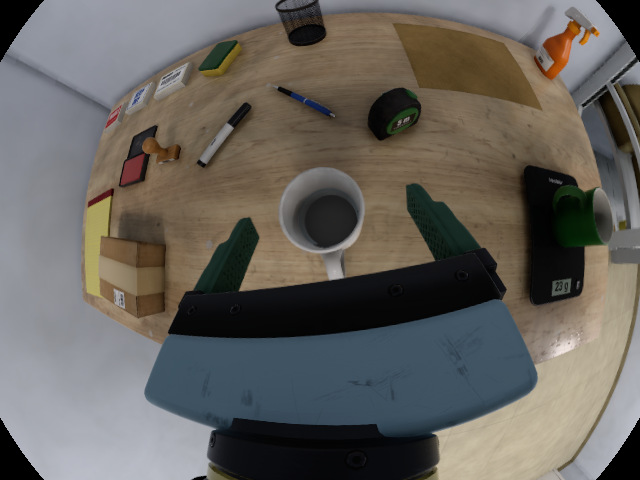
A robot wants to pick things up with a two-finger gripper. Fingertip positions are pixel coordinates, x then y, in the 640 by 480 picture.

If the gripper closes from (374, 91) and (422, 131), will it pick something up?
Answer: Yes

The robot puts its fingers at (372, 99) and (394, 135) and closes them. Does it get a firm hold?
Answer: Yes

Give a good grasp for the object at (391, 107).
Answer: [[368, 104], [421, 122]]

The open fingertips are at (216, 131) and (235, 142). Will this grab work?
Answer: Yes

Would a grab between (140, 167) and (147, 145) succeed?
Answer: No

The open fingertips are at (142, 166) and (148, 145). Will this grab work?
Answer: No

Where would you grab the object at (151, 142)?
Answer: [[153, 160], [158, 138]]

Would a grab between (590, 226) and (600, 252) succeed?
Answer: Yes

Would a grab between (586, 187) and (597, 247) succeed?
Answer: Yes

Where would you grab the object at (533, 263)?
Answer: [[583, 187], [595, 248]]

